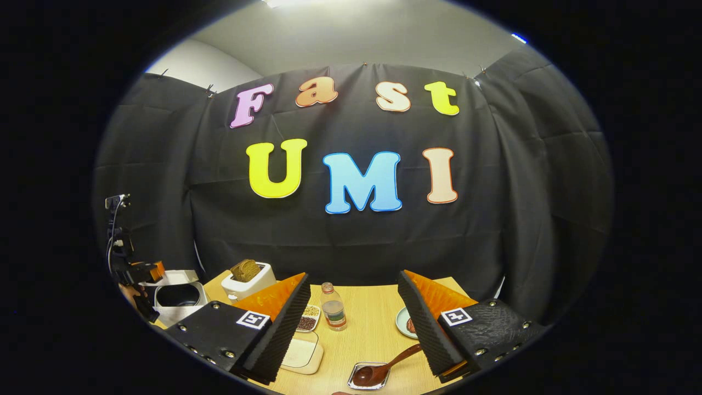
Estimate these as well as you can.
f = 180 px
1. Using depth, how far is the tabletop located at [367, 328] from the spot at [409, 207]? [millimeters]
Best guess: 570 mm.
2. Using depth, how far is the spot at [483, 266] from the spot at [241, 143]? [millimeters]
Best guess: 1491 mm.
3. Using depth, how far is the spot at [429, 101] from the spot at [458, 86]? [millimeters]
Best guess: 341 mm.
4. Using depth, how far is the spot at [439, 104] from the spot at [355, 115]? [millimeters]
Best guess: 489 mm.
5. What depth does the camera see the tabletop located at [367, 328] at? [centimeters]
About 39.8 cm.
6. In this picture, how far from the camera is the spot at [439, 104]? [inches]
I'd estimate 29.5 in.
